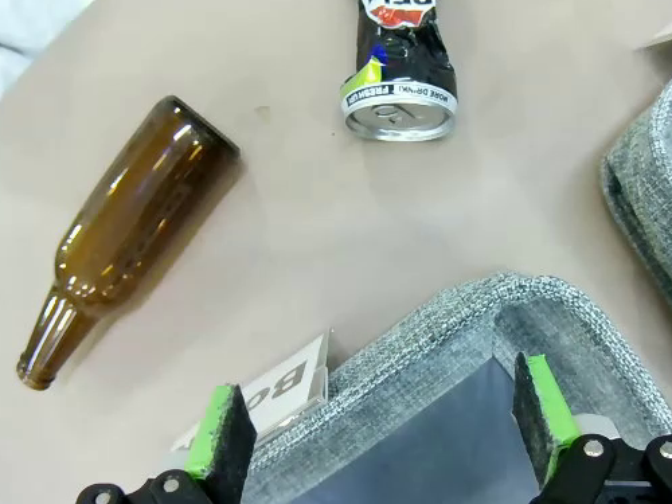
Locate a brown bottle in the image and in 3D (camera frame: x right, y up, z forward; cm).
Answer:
(128, 233), at (-10.6, 1.0, 23.2)

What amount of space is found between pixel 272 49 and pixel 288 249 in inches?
4.81

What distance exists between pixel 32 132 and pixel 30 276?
4.23 inches

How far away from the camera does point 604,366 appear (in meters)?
0.16

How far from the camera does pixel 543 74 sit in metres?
0.24

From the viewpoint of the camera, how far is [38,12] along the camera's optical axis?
1.129ft

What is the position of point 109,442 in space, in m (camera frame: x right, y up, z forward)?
(-0.146, -0.121, 0.273)

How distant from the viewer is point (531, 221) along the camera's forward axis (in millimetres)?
237

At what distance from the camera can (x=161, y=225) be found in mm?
240

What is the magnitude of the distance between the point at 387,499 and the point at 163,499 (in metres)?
0.18

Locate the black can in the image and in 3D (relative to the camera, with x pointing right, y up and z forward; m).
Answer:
(395, 46), at (0.027, 0.094, 0.208)

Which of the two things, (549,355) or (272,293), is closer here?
(549,355)

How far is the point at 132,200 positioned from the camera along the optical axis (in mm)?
229

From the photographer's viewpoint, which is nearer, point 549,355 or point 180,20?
point 549,355

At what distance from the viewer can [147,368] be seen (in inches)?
10.69

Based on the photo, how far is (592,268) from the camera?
22.8 centimetres

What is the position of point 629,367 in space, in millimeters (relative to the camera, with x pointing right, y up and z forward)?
(103, -41, 147)

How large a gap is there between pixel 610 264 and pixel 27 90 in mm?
419

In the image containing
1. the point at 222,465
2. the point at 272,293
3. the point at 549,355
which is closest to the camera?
the point at 222,465
